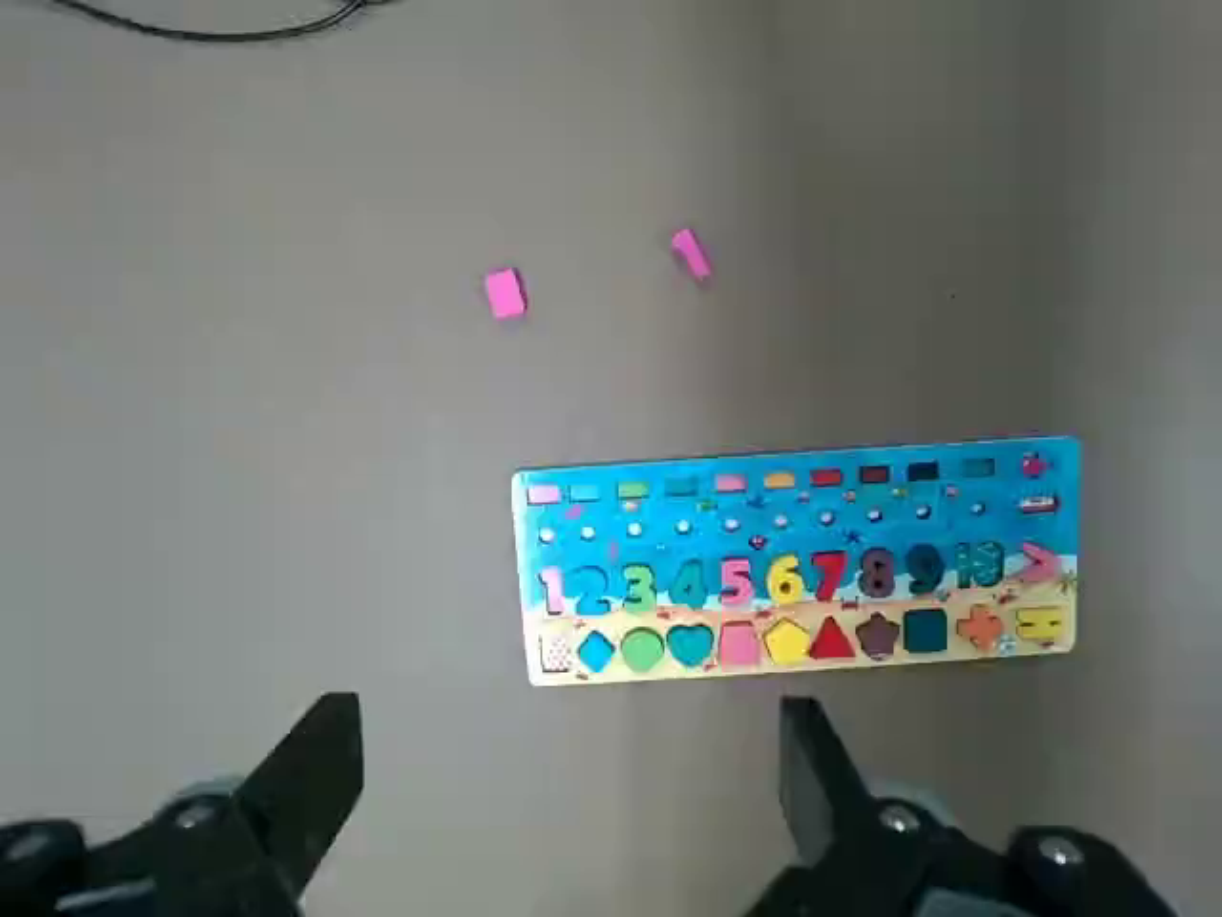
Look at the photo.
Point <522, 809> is 0.0 cm above the table.
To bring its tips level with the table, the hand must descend 43.7 cm.
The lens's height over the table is 58.5 cm.
